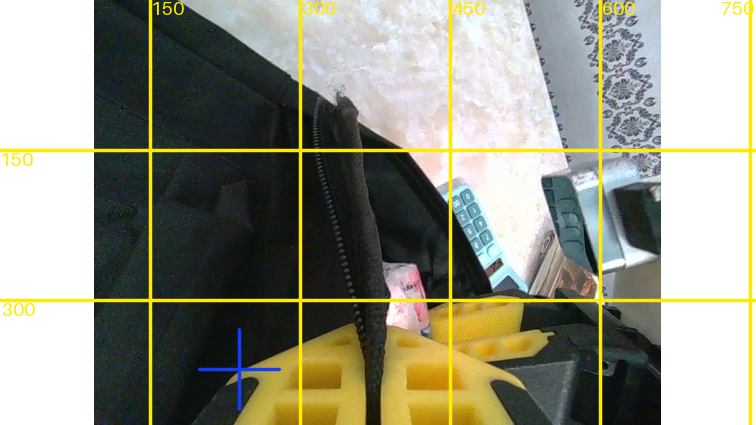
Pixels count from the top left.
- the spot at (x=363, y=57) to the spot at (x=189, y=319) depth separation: 0.15 m
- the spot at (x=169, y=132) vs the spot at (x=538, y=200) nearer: the spot at (x=169, y=132)
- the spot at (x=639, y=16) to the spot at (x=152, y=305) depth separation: 0.30 m
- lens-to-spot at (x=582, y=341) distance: 0.12 m
